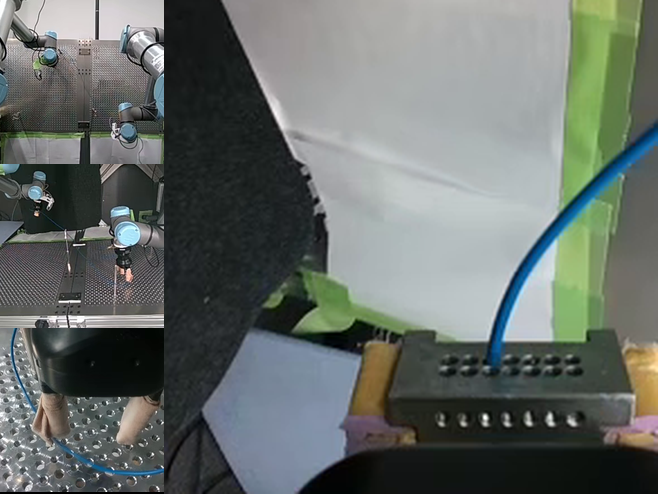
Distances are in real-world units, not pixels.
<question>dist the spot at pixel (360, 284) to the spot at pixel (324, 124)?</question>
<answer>17.9 cm</answer>
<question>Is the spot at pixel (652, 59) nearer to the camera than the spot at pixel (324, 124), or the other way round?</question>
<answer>the spot at pixel (652, 59)</answer>
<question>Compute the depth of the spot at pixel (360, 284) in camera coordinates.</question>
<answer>70.8 cm</answer>
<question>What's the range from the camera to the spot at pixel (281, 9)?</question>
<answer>53.3 cm</answer>
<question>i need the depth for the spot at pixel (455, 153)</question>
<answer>51.1 cm</answer>
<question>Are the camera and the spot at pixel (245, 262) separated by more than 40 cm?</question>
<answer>yes</answer>
